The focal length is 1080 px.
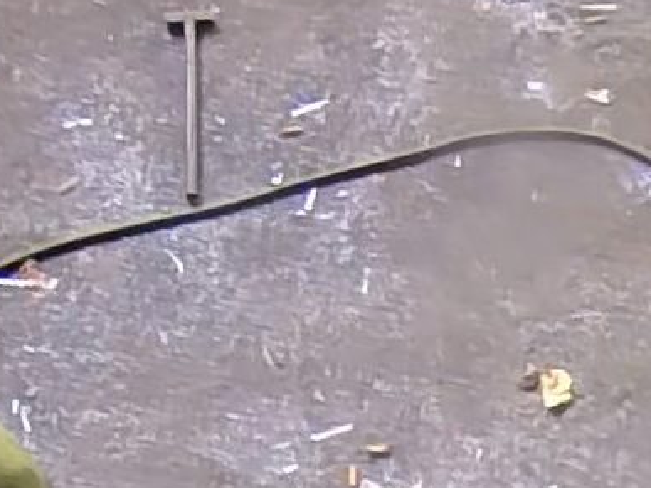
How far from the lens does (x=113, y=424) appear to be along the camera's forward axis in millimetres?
1581

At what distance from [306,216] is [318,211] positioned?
2.1cm

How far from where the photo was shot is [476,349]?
1.567 meters

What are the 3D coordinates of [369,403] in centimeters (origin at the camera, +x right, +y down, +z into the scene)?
(6.2, 22.6, 154.6)

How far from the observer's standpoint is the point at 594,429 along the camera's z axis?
1500mm

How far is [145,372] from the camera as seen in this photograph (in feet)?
5.294

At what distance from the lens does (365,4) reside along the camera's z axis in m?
1.900

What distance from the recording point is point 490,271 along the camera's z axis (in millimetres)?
1625

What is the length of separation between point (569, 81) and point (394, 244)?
16.33 inches

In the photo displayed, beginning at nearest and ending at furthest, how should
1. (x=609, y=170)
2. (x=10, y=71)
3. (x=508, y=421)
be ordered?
(x=508, y=421)
(x=609, y=170)
(x=10, y=71)

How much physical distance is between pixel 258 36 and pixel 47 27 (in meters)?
0.391

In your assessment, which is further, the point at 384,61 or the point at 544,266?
the point at 384,61

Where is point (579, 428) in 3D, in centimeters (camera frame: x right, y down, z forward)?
(35.2, 25.5, 150.3)

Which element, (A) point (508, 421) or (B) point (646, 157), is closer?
(A) point (508, 421)

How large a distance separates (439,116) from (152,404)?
0.647 metres

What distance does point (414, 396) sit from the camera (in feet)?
5.072

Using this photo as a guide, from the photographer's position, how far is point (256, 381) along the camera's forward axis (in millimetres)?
1585

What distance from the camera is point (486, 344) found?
156.9 cm

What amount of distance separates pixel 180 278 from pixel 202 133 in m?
0.265

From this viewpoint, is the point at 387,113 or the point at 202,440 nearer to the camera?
the point at 202,440

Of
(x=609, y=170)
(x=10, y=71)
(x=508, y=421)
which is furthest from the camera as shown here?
(x=10, y=71)

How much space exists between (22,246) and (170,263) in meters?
0.243

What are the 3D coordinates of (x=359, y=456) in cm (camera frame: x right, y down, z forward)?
(4.7, 29.5, 151.1)
